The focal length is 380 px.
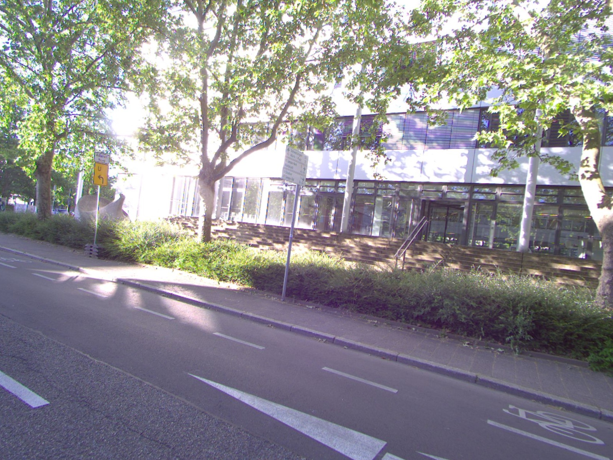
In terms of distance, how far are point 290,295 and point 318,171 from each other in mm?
15294

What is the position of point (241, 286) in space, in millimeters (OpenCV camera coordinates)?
(-1786, 1472, 10177)

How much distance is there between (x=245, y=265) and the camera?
33.3 ft

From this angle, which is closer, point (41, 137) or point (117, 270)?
point (117, 270)

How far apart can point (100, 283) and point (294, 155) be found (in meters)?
5.55

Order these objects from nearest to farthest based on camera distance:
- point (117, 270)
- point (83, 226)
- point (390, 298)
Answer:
point (390, 298), point (117, 270), point (83, 226)

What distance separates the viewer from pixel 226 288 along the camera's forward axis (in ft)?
33.2

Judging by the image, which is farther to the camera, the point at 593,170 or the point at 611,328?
the point at 593,170

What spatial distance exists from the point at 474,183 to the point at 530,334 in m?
13.8

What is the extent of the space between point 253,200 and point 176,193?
8.00 m

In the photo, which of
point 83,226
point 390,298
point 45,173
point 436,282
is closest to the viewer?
point 436,282

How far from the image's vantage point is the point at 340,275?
9.72m

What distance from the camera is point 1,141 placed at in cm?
4024

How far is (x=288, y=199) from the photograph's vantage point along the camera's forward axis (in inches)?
1163

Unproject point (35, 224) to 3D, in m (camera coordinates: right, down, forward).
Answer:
(-11.86, -0.23, 15.87)

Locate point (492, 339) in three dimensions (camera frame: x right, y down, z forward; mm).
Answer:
(3482, 1990, 7277)

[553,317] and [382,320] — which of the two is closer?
[553,317]

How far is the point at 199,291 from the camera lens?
915cm

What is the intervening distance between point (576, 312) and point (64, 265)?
40.8 feet

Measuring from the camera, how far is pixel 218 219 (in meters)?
22.5

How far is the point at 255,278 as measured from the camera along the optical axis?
9.97m

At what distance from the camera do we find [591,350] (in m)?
6.63

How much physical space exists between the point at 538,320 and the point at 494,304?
2.53ft
